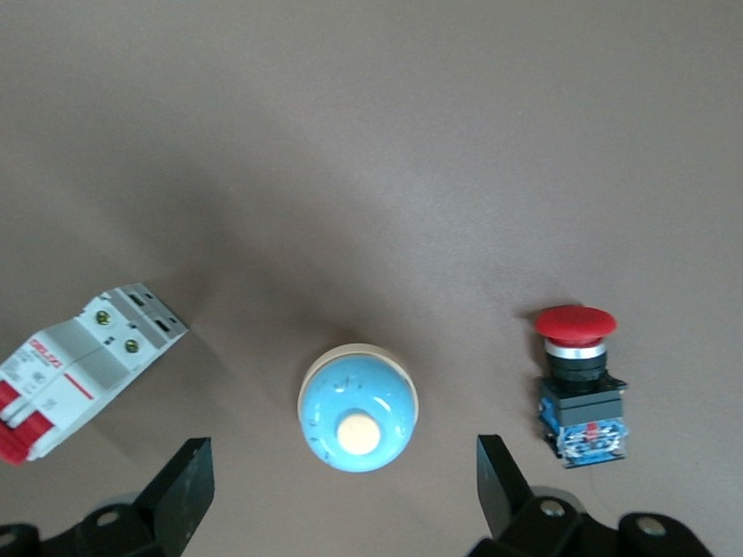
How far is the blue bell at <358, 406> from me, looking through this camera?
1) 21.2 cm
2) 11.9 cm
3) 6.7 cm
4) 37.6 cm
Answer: 1
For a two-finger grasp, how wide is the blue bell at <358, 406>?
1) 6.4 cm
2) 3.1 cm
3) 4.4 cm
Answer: 1
